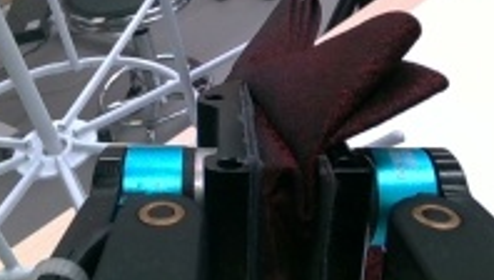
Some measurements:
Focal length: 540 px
viewer distance to the spot at pixel (261,116) ... 0.12 metres
camera depth of the gathered cloth at (333,96) ... 0.10 metres
depth reading for the spot at pixel (210,38) ... 1.92 metres
distance from camera to the spot at pixel (258,226) ... 0.09 metres
dist the spot at pixel (210,38) to the gathered cloth at (333,96) ... 1.86 metres
